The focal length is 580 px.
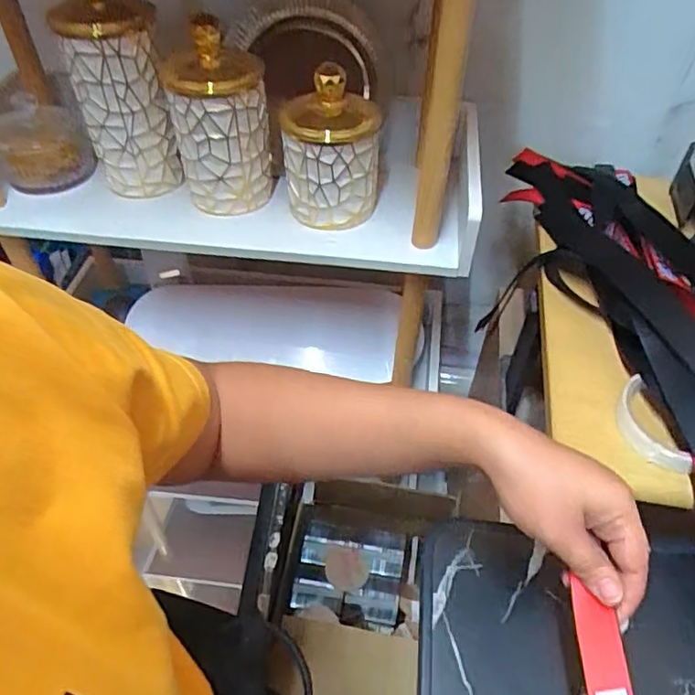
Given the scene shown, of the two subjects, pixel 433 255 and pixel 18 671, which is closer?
pixel 18 671

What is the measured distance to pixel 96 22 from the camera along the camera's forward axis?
608 millimetres

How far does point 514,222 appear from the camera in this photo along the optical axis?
34.38 inches

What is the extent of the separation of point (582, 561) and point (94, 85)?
0.647 metres

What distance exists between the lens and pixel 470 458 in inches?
13.77

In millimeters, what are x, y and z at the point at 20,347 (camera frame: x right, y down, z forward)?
(-118, 0, 209)

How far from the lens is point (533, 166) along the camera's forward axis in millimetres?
733

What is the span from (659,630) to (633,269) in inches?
11.72

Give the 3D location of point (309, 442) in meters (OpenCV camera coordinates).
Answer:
(-0.025, 0.063, 0.389)

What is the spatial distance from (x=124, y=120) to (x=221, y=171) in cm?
12.5

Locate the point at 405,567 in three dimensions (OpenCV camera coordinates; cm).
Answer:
(9.9, 37.6, 99.3)

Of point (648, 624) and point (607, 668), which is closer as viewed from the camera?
point (607, 668)

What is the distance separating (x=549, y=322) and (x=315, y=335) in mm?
427

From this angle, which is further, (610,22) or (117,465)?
(610,22)

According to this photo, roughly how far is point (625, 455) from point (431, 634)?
197 millimetres

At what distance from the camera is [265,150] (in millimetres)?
669

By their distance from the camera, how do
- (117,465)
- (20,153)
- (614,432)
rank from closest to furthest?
1. (117,465)
2. (614,432)
3. (20,153)

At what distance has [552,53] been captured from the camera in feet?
2.354

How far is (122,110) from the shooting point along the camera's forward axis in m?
0.645

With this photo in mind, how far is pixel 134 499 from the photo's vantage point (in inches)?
9.44

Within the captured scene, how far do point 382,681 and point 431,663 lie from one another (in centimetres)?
49.4

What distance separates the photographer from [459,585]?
0.417 meters

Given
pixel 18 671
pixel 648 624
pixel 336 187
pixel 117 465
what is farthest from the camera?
pixel 336 187
